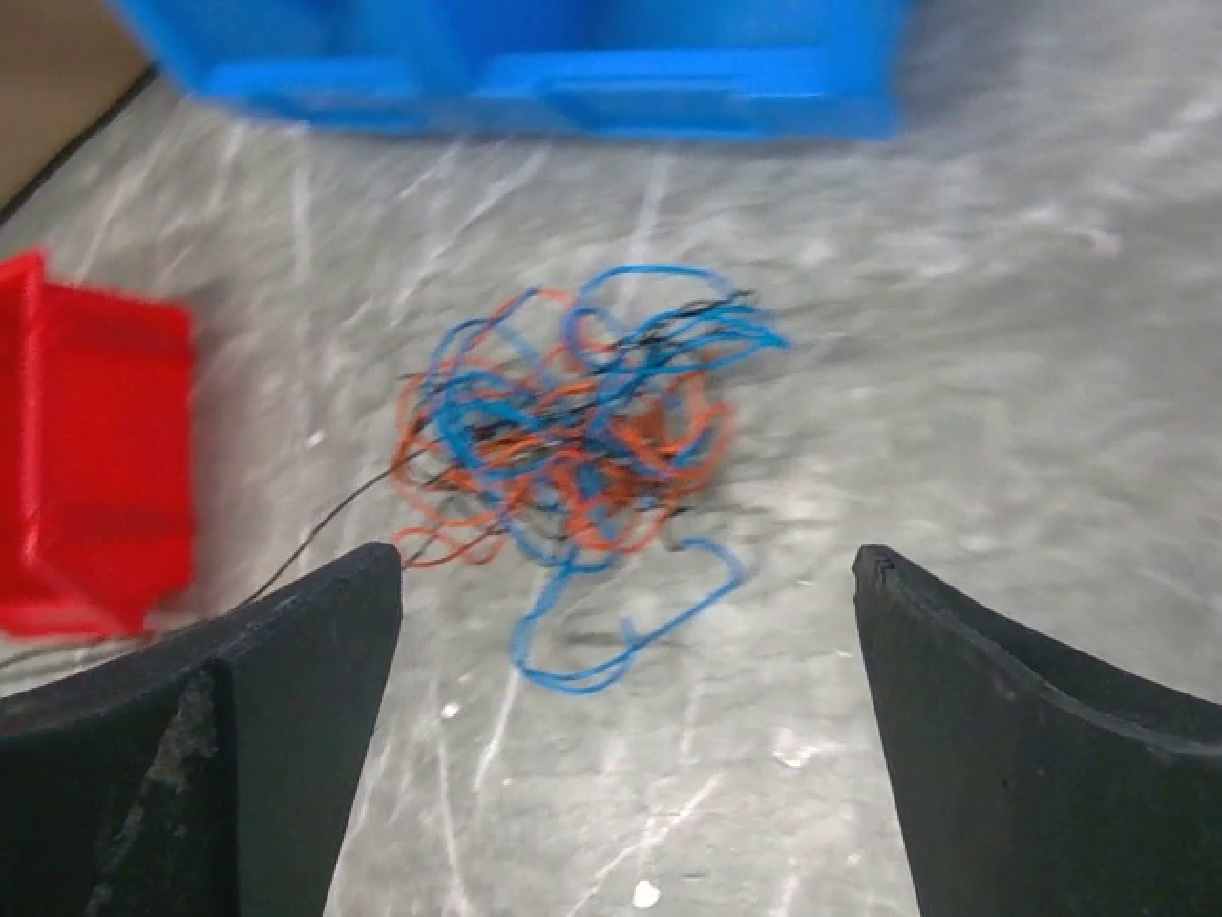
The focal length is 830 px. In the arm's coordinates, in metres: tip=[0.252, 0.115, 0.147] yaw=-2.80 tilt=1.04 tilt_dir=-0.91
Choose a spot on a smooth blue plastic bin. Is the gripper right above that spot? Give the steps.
Smooth blue plastic bin: at (608, 67)
Where the gripper would land: (843, 547)
Gap right in the picture ≈ -0.055 m
Gap up in the picture ≈ 0.150 m
Picture right, in the arm's axes = (cos(yaw), sin(yaw)) = (cos(-2.80), sin(-2.80)) = (-0.942, -0.335)
Picture up, in the arm's axes = (-sin(yaw), cos(yaw)) = (0.335, -0.942)
Move = gap right × picture right + gap up × picture up = -0.055 × (-0.942, -0.335) + 0.150 × (0.335, -0.942) = (0.102, -0.123) m
Target = tip + move = (0.252, 0.115) + (0.102, -0.123) = (0.354, -0.008) m
Length of the move = √(0.102² + (-0.123)²) = 0.160 m
Lined up (within 0.02 m)? 0.160 ≥ 0.02, so no
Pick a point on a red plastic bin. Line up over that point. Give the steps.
Red plastic bin: at (46, 363)
Where the gripper would land: (843, 547)
Gap right in the picture ≈ -0.333 m
Gap up in the picture ≈ 0.079 m
Picture right, in the arm's axes = (cos(yaw), sin(yaw)) = (cos(-2.80), sin(-2.80)) = (-0.942, -0.335)
Picture up, in the arm's axes = (-sin(yaw), cos(yaw)) = (0.335, -0.942)
Move = gap right × picture right + gap up × picture up = -0.333 × (-0.942, -0.335) + 0.079 × (0.335, -0.942) = (0.340, 0.037) m
Target = tip + move = (0.252, 0.115) + (0.340, 0.037) = (0.592, 0.152) m
Length of the move = √(0.340² + 0.037²) = 0.342 m
Lined up already (within 0.02 m)? 0.342 ≥ 0.02, so no
